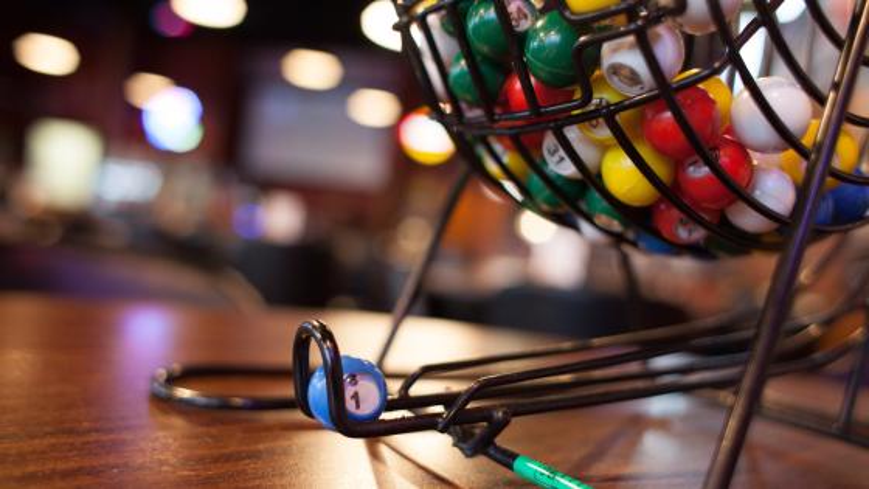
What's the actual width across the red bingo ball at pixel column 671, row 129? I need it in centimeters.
Approximately 2.1 cm.

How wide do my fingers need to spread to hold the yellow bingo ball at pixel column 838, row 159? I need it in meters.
Approximately 0.021 m.

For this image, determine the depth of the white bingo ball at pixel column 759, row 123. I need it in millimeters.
Approximately 285 mm.

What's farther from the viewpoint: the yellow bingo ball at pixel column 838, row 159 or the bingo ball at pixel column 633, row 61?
The yellow bingo ball.

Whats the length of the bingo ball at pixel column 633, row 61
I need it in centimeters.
Approximately 2.2 cm.

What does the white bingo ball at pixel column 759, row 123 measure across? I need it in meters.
Approximately 0.023 m.

